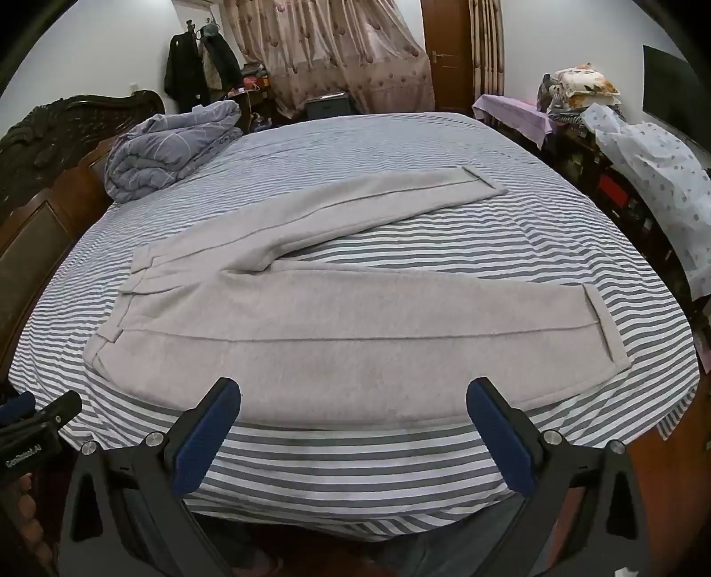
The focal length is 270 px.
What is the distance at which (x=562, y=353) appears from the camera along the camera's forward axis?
0.864 ft

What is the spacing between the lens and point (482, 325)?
0.31m

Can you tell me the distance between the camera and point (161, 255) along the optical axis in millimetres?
473

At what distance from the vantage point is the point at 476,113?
223.6 centimetres

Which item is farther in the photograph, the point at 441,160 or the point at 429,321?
the point at 441,160

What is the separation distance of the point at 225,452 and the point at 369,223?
400 millimetres

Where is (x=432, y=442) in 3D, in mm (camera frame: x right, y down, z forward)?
(75, 133, 228)

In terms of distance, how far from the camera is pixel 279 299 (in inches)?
14.33

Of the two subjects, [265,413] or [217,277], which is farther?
[217,277]

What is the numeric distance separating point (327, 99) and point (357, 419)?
3.33 m

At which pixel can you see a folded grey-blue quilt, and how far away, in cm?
(169,147), 78.1 cm

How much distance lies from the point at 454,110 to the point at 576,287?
11.517 ft

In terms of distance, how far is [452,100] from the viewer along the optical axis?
258.2cm

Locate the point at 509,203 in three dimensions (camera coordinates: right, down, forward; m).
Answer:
(0.338, -0.215, 0.497)

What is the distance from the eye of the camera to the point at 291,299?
1.186 feet

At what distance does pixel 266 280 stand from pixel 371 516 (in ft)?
1.10

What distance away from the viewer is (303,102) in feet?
8.65

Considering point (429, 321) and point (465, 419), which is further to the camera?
point (429, 321)
